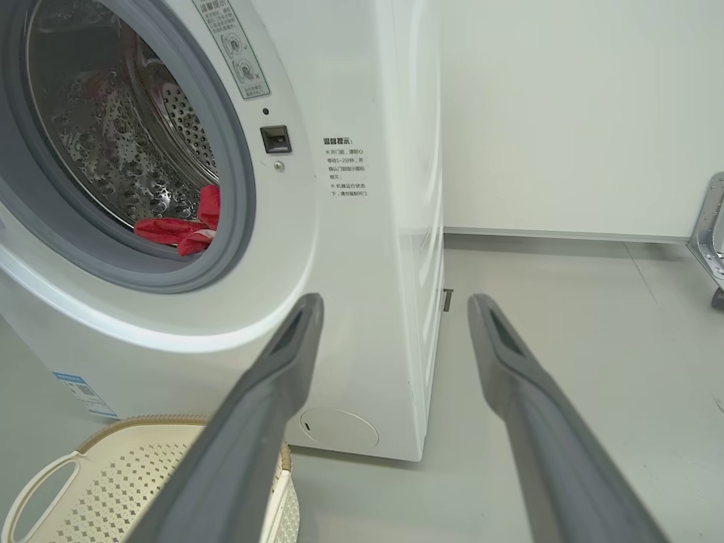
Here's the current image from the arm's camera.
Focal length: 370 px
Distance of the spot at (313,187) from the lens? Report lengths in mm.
299 millimeters
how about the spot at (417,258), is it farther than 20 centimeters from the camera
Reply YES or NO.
YES
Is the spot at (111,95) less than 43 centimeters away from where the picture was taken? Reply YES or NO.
NO
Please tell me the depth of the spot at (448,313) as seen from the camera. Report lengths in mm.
764 millimeters
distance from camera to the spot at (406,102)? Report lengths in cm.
27.9 centimeters
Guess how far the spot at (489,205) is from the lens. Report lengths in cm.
84.6 centimeters
